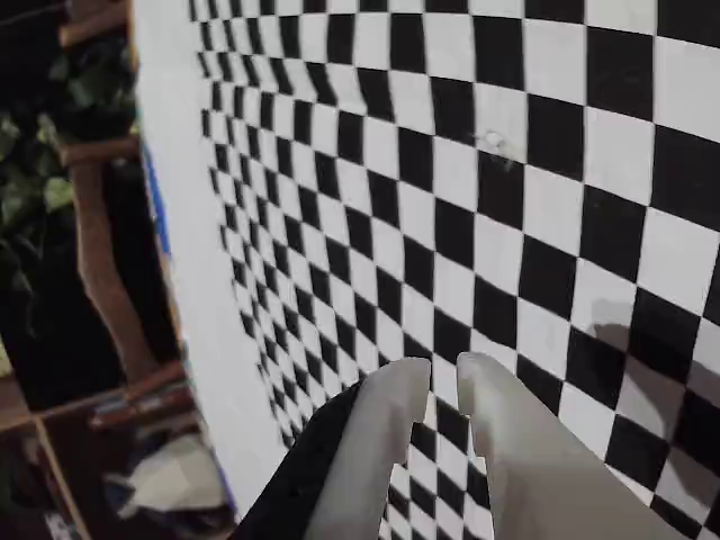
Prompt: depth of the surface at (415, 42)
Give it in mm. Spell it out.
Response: One hundred eighty-three millimetres

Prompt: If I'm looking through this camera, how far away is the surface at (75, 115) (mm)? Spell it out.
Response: Eight hundred fifty millimetres

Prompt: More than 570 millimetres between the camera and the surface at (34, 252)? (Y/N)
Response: Y

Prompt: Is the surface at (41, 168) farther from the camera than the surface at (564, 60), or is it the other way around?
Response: The surface at (41, 168)

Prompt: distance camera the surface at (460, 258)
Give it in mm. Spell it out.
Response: One hundred ninety-nine millimetres

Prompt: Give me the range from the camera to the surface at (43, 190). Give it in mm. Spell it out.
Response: Eight hundred twenty-eight millimetres

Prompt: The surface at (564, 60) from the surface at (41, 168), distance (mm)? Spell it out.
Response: Nine hundred twenty-eight millimetres

